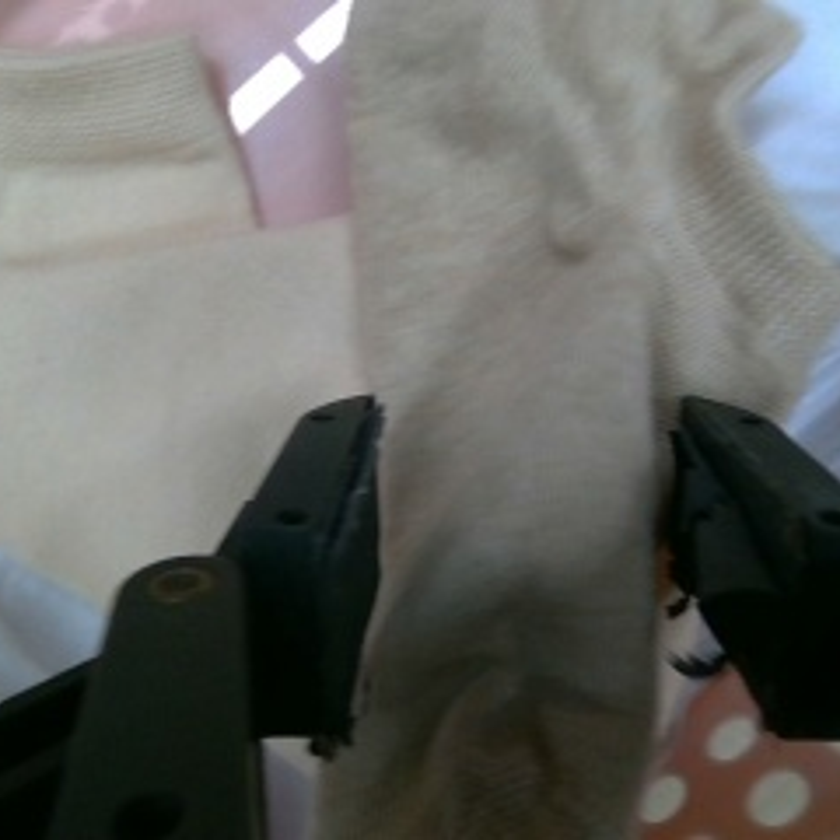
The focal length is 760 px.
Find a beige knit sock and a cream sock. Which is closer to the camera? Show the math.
Beige knit sock: pixel (596, 278), depth ≈ 9.3 cm
Cream sock: pixel (26, 323), depth ≈ 12.7 cm
Compare the depths: 9.3 < 12.7
Closer: beige knit sock
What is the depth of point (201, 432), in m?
0.124
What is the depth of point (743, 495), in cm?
7.9
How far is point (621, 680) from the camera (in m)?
0.077
